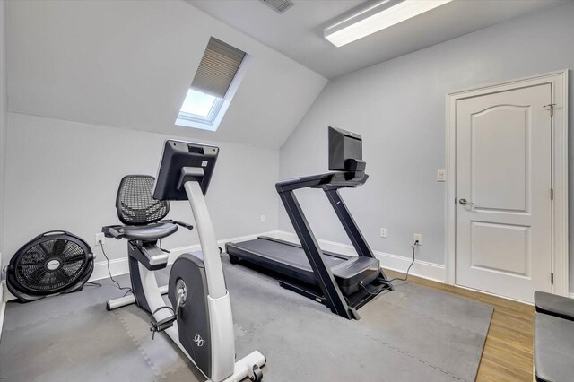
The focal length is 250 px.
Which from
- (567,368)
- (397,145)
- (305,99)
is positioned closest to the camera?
(567,368)

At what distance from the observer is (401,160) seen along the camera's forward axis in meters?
3.02

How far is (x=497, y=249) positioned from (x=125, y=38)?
13.0ft

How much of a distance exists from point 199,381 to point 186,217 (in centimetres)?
233

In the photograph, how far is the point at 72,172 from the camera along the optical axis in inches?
100.0

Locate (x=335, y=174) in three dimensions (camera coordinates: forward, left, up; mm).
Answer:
(2035, -394, 134)

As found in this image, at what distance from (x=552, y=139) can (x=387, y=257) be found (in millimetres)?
1885

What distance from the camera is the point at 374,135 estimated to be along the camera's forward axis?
3242 mm

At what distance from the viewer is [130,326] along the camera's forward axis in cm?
181

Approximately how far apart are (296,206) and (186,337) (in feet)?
4.08

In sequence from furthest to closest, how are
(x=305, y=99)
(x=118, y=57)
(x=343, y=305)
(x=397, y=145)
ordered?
(x=305, y=99) > (x=397, y=145) > (x=118, y=57) > (x=343, y=305)

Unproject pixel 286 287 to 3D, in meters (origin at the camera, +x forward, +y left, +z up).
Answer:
(2.53, 0.00, -0.96)

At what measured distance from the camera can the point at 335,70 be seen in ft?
11.2

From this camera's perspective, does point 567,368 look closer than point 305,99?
Yes

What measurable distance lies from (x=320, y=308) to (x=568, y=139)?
2487 mm

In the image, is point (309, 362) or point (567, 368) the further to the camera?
point (309, 362)

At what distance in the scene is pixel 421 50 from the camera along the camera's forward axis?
2.86m

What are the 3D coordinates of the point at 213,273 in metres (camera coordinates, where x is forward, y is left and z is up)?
(1.25, 0.37, -0.41)

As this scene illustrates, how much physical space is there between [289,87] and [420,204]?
2.29 meters

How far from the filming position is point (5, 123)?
2.20 metres

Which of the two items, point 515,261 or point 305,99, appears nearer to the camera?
point 515,261

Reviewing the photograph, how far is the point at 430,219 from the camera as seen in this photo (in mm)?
2809

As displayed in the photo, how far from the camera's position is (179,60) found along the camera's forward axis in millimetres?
2633
